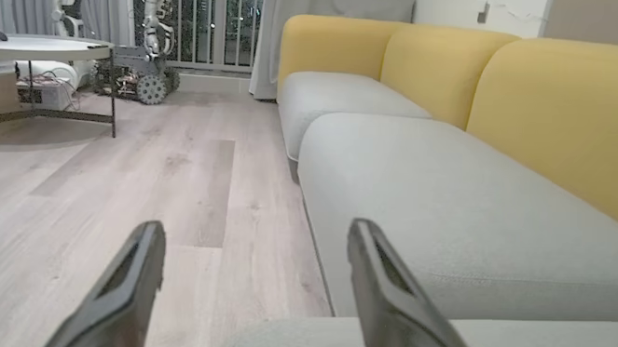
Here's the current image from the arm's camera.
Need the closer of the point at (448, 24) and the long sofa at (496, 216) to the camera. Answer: the long sofa at (496, 216)
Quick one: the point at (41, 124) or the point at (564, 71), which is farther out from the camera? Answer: the point at (41, 124)
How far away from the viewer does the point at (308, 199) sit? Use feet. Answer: about 4.9 feet
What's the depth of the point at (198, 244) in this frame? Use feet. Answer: about 4.7 feet
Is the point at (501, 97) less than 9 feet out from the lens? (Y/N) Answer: Y
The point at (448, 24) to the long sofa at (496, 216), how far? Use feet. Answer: about 7.1 feet
